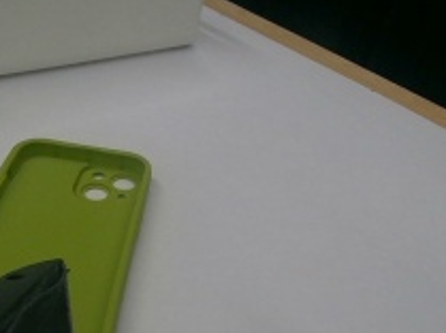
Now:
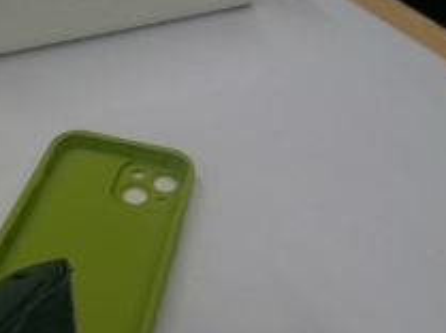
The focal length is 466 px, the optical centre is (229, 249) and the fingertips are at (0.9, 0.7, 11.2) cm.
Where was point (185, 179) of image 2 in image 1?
[142, 179]
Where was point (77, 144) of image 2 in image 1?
[37, 151]
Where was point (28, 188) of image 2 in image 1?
out of view
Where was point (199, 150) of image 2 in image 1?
[154, 157]
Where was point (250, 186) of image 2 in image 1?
[204, 186]
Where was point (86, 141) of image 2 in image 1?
[46, 148]
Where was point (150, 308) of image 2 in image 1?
[118, 283]
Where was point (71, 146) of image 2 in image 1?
[31, 153]
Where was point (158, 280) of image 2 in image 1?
[124, 260]
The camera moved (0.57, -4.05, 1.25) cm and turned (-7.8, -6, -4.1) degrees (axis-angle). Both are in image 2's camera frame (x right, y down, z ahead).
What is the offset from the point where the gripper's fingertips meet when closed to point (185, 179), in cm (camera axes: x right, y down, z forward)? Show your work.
In image 1: (142, 179)
Lens distortion: small
With the camera's turn undone = (142, 179) rotated by (7.8, 6, 4.1) degrees = (197, 109)
Parallax in y = 109 − 179 = -70 px
Pixels from centre = 109 − 249 = -140 px
Depth = (focal length × move down − pixels from centre × move ahead) ÷ parallax = (466 × (-4.05) − (-140) × 1.25) ÷ (-70) = (-1887.3 − (-175)) ÷ (-70) = -1712.3 ÷ (-70) = 24.5 cm
Right of the camera = (x − centre x) × depth ÷ focal length = (185 − 229) × 24.5 ÷ 466 = -2.3 cm
Down from the camera = (y − centre y) × depth ÷ focal length = (179 − 249) × 24.5 ÷ 466 = -3.7 cm
From the fingertips = (right, down, depth) − fingertips = (-2.3, -3.7, 24.5) − (0.9, 0.7, 11.2) = (-3.2, -4.4, 13.3) cm
Is that point where the fingertips would close? no
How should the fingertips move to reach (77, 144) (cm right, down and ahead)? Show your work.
In image 1: (37, 151)
Lens distortion: small
With the camera's turn undone = (37, 151) rotated by (7.8, 6, 4.1) degrees = (95, 75)
Parallax in y = 75 − 144 = -69 px
Pixels from centre = 75 − 249 = -174 px
Depth = (focal length × move down − pixels from centre × move ahead) ÷ parallax = (466 × (-4.05) − (-174) × 1.25) ÷ (-69) = (-1887.3 − (-217.5)) ÷ (-69) = -1669.8 ÷ (-69) = 24.2 cm
Right of the camera = (x − centre x) × depth ÷ focal length = (77 − 229) × 24.2 ÷ 466 = -7.9 cm
Down from the camera = (y − centre y) × depth ÷ focal length = (144 − 249) × 24.2 ÷ 466 = -5.5 cm
From the fingertips = (right, down, depth) − fingertips = (-7.9, -5.5, 24.2) − (0.9, 0.7, 11.2) = (-8.8, -6.2, 13.0) cm
Is that point where the fingertips would close? no
